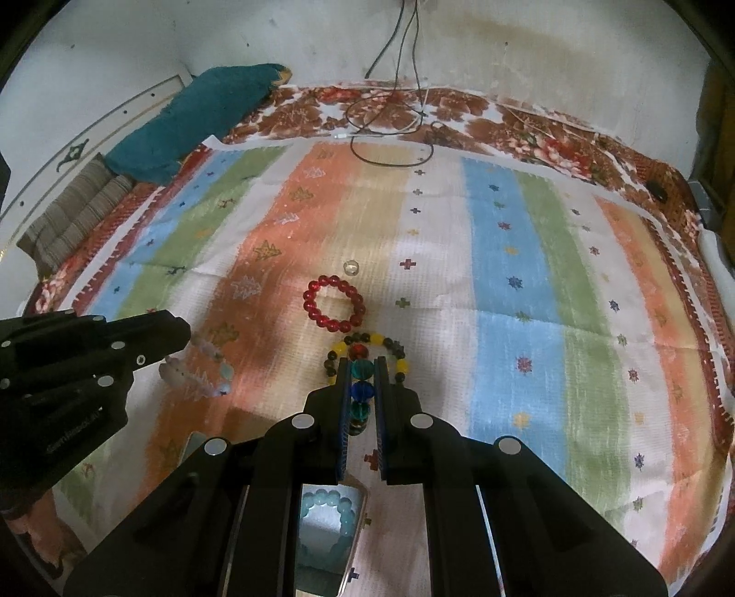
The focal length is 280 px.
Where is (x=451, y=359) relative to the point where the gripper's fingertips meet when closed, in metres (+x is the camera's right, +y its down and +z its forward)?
(0.084, 0.022, 0.141)

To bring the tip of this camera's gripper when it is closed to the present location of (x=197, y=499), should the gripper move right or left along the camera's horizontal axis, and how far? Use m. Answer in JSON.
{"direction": "left", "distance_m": 0.040}

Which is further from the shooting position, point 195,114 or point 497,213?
point 195,114

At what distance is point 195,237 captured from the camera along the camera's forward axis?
0.396 meters

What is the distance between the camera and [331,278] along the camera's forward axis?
33.5 centimetres

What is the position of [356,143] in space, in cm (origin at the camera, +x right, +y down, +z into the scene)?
(-2.3, -34.1, 54.8)

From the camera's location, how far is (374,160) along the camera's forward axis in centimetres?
50.1

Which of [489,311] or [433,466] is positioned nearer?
[433,466]

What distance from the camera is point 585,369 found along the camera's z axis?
25.2 cm

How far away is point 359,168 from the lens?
483 millimetres

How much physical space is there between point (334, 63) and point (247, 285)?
2.771 feet

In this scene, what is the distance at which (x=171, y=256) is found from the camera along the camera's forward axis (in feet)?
1.221

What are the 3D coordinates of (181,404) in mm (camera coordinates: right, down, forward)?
(-193, 109, 235)

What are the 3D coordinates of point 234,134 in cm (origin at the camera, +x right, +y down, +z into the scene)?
(-37.8, -47.5, 64.0)

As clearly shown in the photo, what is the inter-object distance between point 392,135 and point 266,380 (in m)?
0.586

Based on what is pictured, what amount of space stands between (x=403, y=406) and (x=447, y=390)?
7.21 inches

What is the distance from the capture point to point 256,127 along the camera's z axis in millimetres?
649

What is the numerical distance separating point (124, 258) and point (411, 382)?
536mm

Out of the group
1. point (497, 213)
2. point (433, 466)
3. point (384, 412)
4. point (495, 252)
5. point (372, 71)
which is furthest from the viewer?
point (372, 71)

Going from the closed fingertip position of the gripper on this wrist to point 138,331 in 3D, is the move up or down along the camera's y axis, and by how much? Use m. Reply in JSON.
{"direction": "up", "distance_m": 0.022}

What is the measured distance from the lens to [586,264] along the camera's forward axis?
349mm

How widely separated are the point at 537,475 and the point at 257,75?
1.099 m

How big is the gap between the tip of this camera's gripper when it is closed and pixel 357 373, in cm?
1.5

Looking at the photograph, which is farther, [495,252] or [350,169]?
[350,169]

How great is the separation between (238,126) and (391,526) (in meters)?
0.945

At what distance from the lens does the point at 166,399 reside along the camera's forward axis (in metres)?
0.237

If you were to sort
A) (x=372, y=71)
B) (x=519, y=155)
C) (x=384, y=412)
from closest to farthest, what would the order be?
(x=384, y=412), (x=519, y=155), (x=372, y=71)
